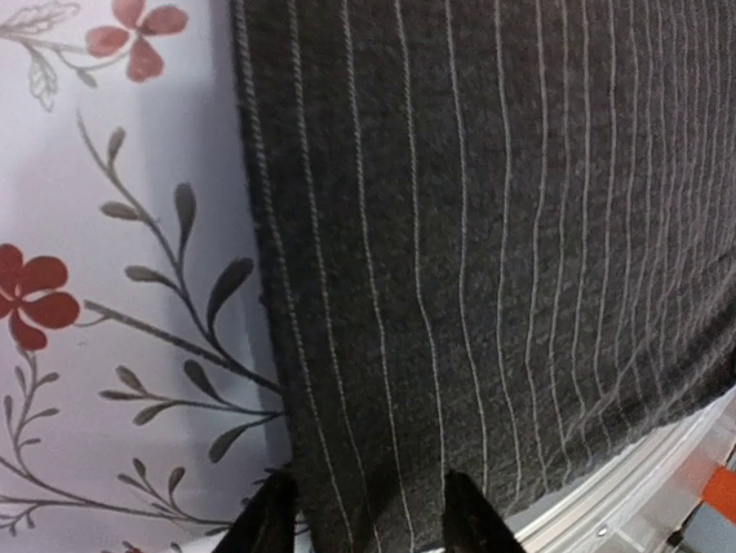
Out of point (514,366) and point (357,228), closest to the camera is point (357,228).
Between point (459,16) and point (563,354), the one that comes first in depth is point (459,16).
From the viewpoint of this photo, point (381,58) is 6.8 cm away.
